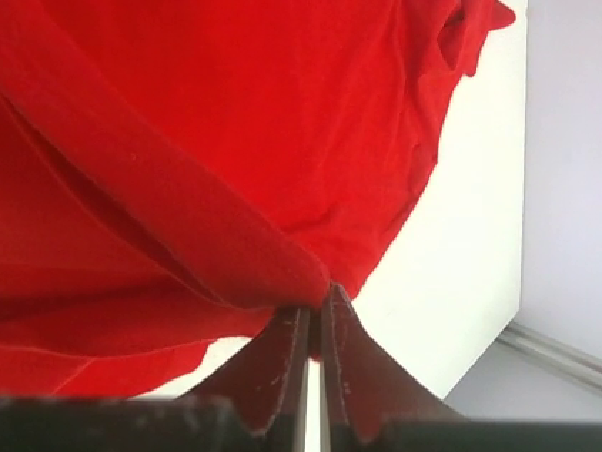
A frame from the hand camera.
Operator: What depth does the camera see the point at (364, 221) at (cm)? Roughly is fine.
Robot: 44
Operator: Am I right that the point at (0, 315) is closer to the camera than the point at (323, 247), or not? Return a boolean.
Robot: true
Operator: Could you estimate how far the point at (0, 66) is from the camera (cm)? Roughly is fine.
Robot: 21
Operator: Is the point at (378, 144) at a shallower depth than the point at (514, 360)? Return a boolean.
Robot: true
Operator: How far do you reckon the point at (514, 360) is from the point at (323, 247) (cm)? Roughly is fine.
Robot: 45
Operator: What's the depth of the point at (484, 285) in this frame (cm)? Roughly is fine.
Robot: 64
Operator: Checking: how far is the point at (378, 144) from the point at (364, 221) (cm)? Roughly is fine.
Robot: 6
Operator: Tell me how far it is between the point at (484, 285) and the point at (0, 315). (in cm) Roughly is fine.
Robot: 52
